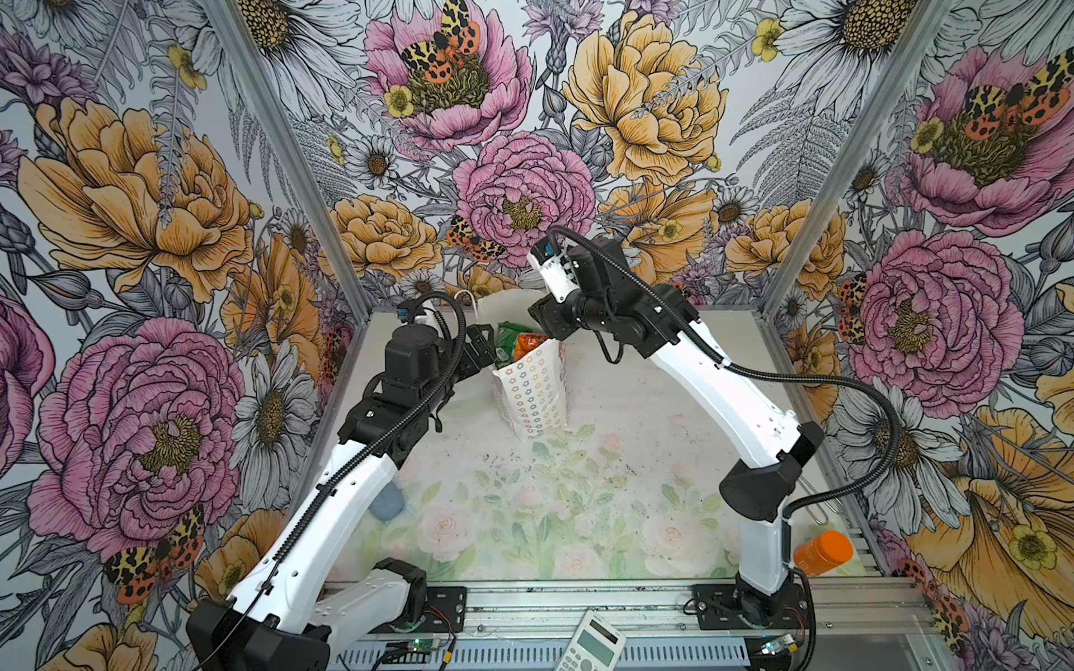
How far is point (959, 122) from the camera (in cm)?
69.5
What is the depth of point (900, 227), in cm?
81.5
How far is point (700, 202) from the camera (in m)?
1.02
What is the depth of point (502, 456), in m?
0.95
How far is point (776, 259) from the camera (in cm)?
115.2
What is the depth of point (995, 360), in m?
0.64
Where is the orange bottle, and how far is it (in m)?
(828, 551), 0.724 m
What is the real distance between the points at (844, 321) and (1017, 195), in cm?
38.8
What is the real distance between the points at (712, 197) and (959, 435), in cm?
65.9
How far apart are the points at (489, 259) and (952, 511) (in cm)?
107.8
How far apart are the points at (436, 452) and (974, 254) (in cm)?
104.2
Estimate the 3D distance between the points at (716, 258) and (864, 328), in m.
0.39
